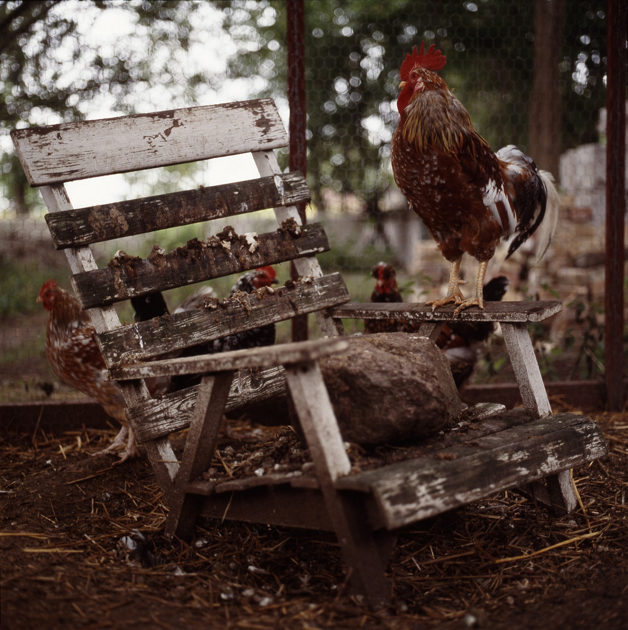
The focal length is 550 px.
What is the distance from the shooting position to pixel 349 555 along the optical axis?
1.44 m

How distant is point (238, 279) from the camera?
11.2ft

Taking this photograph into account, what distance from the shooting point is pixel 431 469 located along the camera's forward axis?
1453mm

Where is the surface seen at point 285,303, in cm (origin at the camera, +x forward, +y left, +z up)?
(230, 12, 5)

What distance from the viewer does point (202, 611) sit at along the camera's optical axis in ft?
4.79

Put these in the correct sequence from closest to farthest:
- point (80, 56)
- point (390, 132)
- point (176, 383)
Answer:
point (176, 383)
point (80, 56)
point (390, 132)

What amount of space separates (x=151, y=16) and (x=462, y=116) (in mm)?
2803

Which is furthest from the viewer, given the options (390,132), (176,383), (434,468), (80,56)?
(390,132)

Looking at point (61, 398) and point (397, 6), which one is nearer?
point (61, 398)

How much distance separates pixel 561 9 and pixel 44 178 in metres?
4.69

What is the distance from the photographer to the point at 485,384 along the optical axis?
396 centimetres

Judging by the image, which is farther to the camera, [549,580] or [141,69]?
[141,69]

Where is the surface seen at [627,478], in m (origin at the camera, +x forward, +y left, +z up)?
(2.42, -1.39, -0.72)

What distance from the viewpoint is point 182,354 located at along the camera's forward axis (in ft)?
9.64

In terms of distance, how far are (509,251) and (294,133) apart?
1.31 meters

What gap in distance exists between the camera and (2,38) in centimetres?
406

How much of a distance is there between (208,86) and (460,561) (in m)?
3.97

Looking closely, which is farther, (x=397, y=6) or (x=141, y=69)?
(x=397, y=6)

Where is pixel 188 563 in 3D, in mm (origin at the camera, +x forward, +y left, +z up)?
(1754, 403, -798)

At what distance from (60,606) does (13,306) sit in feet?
20.1

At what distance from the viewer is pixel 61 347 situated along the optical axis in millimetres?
2736

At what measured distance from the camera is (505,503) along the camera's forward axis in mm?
2250

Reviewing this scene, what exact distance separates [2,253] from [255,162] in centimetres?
649
